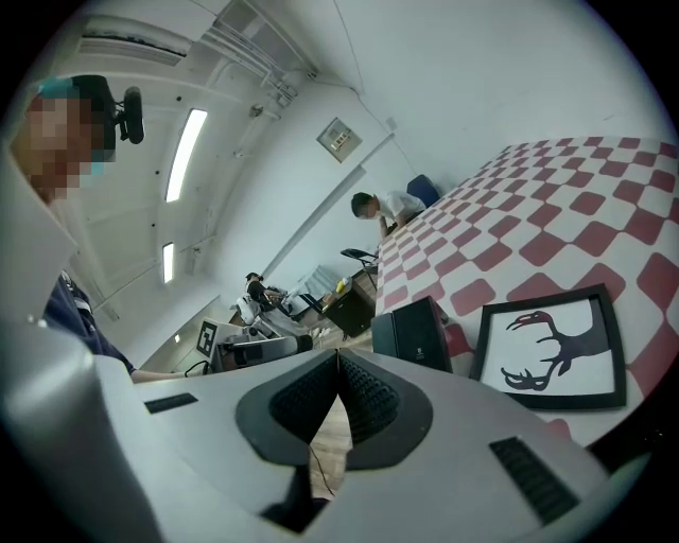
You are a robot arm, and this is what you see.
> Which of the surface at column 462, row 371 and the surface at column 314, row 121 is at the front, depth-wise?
surface at column 462, row 371
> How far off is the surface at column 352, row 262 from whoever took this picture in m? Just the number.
2.93
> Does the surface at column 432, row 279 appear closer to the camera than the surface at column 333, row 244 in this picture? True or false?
true
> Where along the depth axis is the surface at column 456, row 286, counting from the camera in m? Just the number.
0.30
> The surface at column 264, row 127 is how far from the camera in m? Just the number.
2.00
